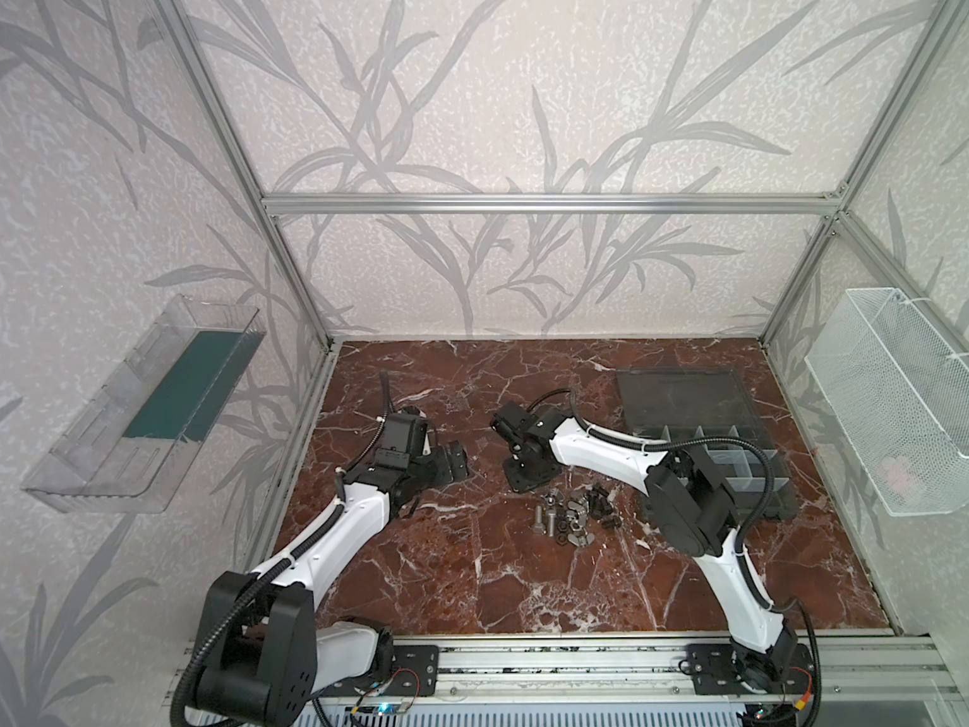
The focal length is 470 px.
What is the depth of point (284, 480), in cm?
100.8
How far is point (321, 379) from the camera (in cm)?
118.6
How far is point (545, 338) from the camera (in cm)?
126.0
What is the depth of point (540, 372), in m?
1.173
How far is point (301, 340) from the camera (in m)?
1.187
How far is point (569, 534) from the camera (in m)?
0.894
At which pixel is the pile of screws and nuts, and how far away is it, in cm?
(571, 518), 91.2 cm
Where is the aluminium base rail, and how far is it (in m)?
(542, 664), 0.774 m
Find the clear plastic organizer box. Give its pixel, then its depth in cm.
(673, 405), 110.4 cm
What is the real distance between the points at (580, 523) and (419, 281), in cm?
68.1
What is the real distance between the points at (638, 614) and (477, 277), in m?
0.801
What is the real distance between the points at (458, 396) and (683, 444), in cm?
66.5
